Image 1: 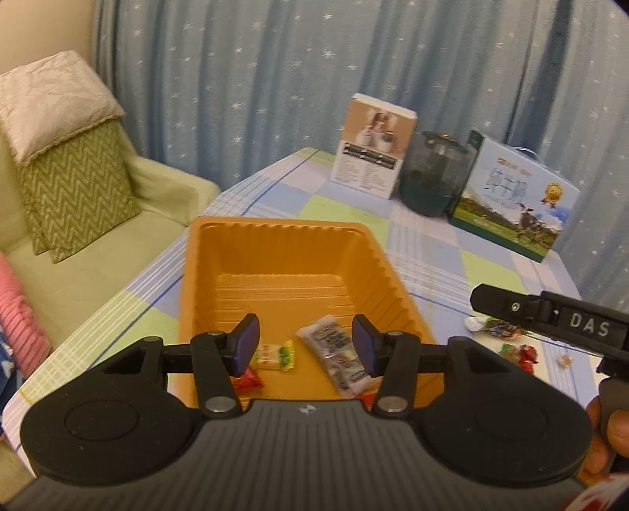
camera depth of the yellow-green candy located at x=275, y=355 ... 10.1 in
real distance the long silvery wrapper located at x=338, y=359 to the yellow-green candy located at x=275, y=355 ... 2.3 in
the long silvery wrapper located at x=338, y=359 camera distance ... 10.1 in
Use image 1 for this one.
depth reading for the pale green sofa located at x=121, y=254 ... 30.0 in
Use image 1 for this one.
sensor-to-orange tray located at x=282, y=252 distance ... 13.8 in
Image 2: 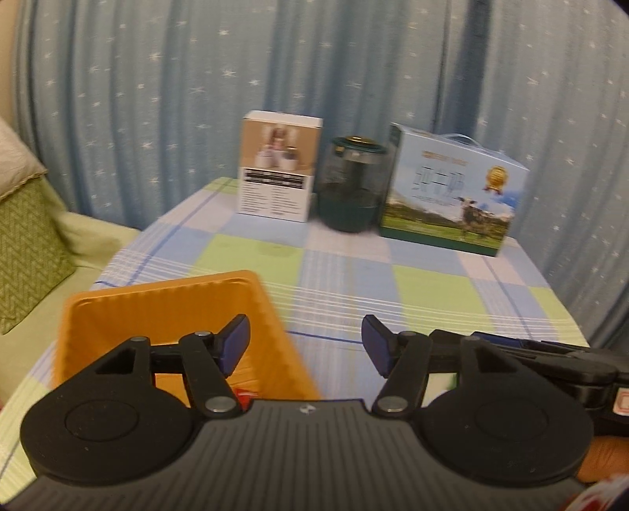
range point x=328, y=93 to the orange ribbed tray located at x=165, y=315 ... 24.3 in
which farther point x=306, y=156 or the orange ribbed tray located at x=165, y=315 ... point x=306, y=156
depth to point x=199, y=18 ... 21.2 in
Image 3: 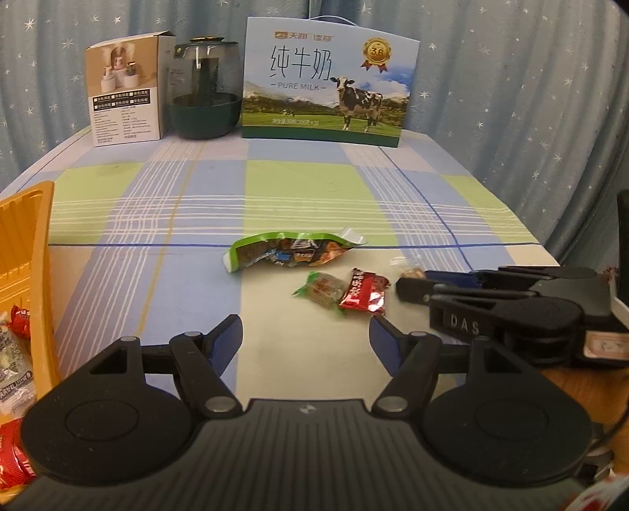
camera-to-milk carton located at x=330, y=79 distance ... 15.8 in
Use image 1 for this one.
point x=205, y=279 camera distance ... 11.0 in
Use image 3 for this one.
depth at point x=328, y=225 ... 11.3 in
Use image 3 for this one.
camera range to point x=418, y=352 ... 3.3 in
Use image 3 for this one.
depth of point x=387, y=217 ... 12.3 in
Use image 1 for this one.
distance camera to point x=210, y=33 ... 29.1 in
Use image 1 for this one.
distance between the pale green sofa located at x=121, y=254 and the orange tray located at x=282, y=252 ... 26.4 in
